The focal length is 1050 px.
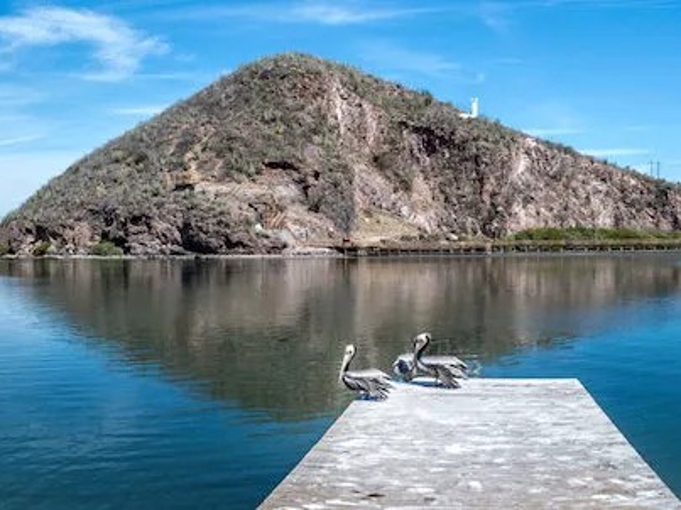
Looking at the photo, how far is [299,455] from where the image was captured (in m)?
17.1

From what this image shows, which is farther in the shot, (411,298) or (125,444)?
(411,298)

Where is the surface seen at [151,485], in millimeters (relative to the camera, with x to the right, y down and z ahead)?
(-2794, 3407, 15393)

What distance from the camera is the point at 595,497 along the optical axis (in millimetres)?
12563

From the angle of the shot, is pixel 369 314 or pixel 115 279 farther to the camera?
pixel 115 279

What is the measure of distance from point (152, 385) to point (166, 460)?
24.8 feet

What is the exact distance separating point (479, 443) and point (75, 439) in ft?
24.2

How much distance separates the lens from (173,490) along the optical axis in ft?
49.6

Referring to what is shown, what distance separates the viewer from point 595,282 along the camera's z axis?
2532 inches

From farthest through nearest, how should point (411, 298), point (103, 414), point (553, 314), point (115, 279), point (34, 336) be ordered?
1. point (115, 279)
2. point (411, 298)
3. point (553, 314)
4. point (34, 336)
5. point (103, 414)

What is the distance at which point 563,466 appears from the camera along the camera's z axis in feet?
46.4

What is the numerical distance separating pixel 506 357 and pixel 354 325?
9556mm

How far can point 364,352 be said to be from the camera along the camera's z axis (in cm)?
3004

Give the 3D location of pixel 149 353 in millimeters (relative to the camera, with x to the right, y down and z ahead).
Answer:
(-5505, 2852, 30054)

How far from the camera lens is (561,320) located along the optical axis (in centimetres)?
3936

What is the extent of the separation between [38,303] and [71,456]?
34.2m

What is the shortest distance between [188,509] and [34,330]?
80.5 ft

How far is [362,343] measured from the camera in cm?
3189

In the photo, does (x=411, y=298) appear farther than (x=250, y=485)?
Yes

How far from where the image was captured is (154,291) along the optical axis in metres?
57.6

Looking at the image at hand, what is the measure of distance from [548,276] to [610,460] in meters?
59.1

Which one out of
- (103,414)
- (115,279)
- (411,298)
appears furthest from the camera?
(115,279)

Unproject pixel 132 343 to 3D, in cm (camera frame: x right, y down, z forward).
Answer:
(-650, 278, 3260)
